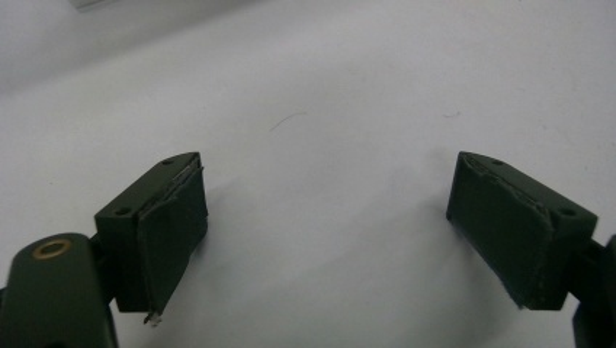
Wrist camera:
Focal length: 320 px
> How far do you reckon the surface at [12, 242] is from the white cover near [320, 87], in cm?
approx. 11.8 cm
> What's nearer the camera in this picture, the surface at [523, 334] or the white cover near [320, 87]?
the surface at [523, 334]
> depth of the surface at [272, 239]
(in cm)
approx. 10.0 cm
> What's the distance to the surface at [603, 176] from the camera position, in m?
approx. 0.110 m
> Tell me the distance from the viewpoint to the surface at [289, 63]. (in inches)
approx. 5.3 in
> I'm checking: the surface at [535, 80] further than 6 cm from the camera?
yes
